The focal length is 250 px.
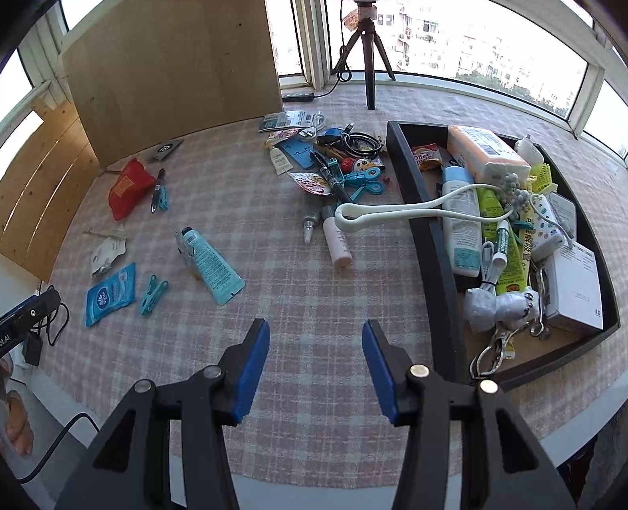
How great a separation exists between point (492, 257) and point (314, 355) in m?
0.21

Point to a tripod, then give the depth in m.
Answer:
[368,55], 0.342 m

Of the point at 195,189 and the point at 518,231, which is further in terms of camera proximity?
the point at 195,189

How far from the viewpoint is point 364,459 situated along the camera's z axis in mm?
165

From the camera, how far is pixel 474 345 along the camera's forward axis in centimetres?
19.8

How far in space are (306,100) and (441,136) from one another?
294mm

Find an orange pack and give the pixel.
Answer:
(486,153)

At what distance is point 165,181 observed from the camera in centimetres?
38.5

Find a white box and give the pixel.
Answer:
(576, 286)

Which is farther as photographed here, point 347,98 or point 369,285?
point 347,98

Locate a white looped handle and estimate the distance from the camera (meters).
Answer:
(394, 213), 0.202 meters

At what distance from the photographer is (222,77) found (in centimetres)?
36.6

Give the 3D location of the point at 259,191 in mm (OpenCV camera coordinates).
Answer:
(-76, -90, 333)

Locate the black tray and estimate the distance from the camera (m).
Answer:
(442, 274), 0.195 m

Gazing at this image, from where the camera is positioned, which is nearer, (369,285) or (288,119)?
(369,285)

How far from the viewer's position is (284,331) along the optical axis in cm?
23.6

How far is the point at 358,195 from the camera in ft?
0.98

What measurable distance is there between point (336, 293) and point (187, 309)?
174 millimetres

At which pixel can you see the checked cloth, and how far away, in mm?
(314, 274), 262 mm

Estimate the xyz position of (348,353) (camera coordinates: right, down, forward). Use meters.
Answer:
(0.032, 0.093, 0.220)

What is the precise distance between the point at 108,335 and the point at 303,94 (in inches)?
22.59

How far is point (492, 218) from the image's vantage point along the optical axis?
219 millimetres

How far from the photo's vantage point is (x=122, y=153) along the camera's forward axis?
0.47 meters
